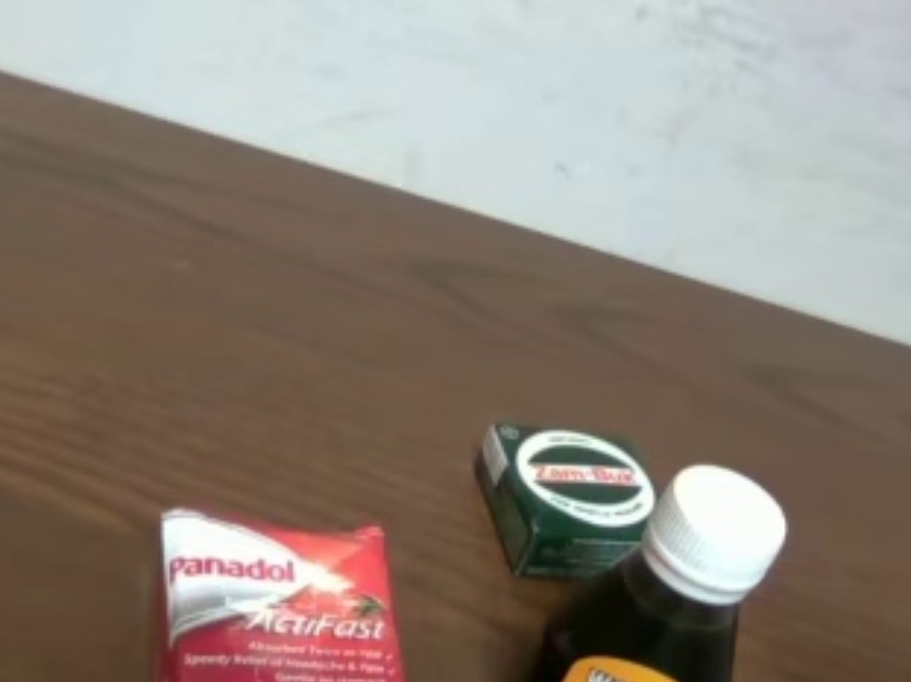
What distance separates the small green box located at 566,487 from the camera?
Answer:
About 35.9cm
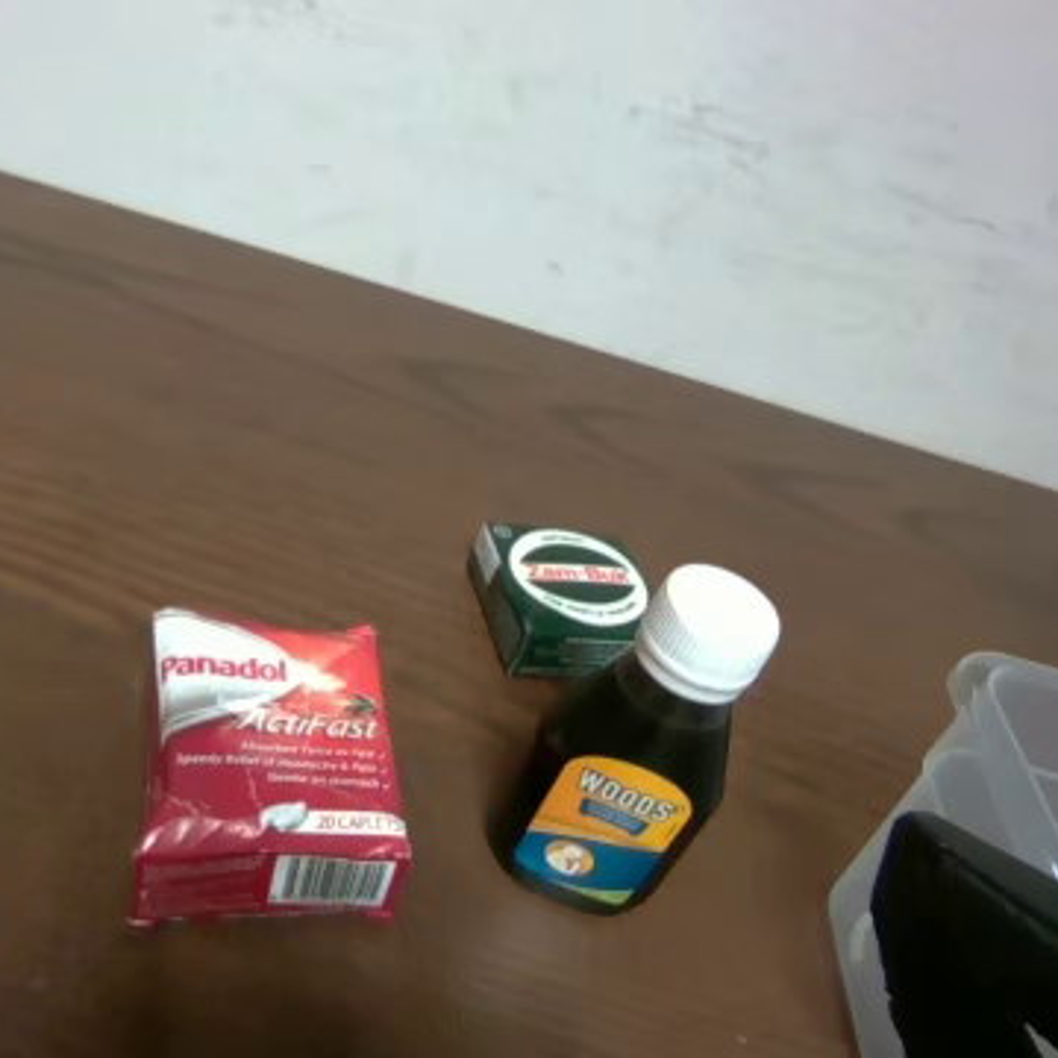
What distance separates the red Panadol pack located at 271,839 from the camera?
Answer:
About 23.8cm
